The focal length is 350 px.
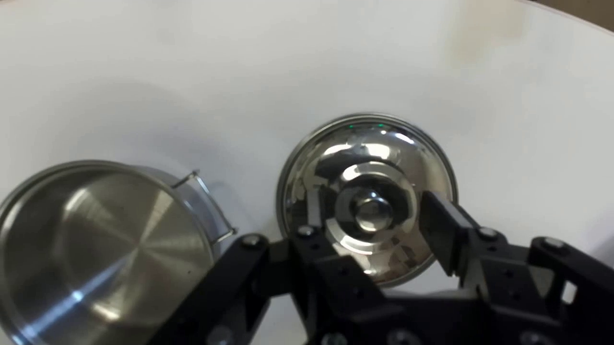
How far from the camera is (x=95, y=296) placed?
18.1cm

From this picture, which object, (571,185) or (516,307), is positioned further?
(571,185)

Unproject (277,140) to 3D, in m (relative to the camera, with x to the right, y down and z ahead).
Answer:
(-0.016, -0.018, 0.184)

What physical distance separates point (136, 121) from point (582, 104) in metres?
0.228

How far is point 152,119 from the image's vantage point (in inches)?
7.34

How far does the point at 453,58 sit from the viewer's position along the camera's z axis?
0.176 m

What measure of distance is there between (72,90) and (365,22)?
0.516 feet

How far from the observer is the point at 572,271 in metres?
0.106

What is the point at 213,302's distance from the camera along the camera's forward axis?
91mm

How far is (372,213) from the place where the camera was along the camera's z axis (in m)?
0.174

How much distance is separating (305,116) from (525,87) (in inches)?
4.35

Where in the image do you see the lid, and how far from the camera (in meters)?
(367, 191), 0.173 meters

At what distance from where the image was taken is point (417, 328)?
7.6 cm

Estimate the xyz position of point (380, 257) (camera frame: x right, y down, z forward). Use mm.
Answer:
(36, 42, 176)

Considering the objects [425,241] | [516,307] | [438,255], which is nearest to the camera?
[516,307]

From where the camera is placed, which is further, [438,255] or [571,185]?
[571,185]

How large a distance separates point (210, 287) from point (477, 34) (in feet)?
0.556

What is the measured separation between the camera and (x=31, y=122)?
0.189 metres

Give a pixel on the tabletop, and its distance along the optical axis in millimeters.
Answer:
(239, 96), 183 millimeters
